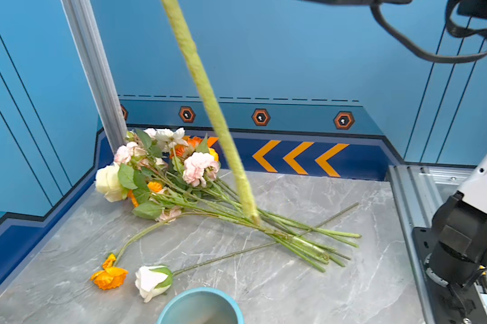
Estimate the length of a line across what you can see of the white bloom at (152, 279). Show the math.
True span ≈ 5.7 cm
Edge pixels: (138, 288), (169, 269)
Span in pixels = √((169 − 138)² + (288 − 269)²) = 36 px
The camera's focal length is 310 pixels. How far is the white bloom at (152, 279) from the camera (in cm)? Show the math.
Depth = focal length × true span ÷ span in pixels = 310 × 5.7 ÷ 36 = 49.1 cm
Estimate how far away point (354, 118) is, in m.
0.709
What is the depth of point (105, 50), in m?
0.752
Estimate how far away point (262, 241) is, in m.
0.597
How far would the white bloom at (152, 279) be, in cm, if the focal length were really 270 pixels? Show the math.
Depth = focal length × true span ÷ span in pixels = 270 × 5.7 ÷ 36 = 42.8 cm
